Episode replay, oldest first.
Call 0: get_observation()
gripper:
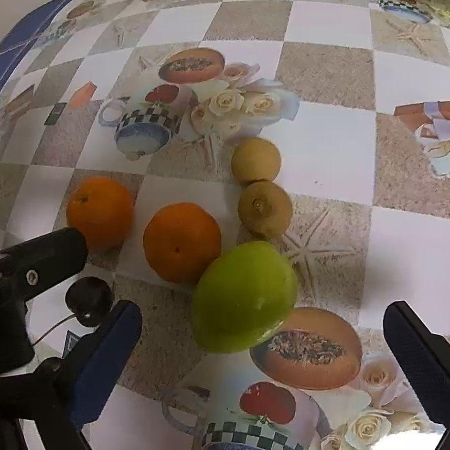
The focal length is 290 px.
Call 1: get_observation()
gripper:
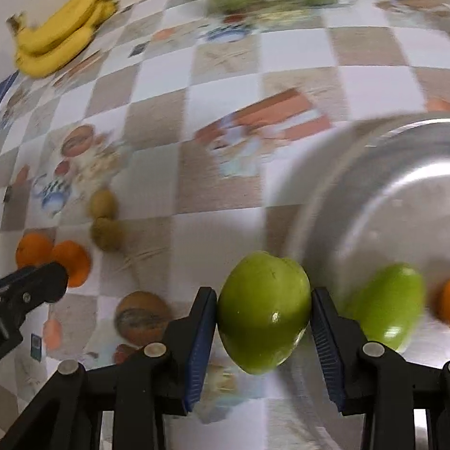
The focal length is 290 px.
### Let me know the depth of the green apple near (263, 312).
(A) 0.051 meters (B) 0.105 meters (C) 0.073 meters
B

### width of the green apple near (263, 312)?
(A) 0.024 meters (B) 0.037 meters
B

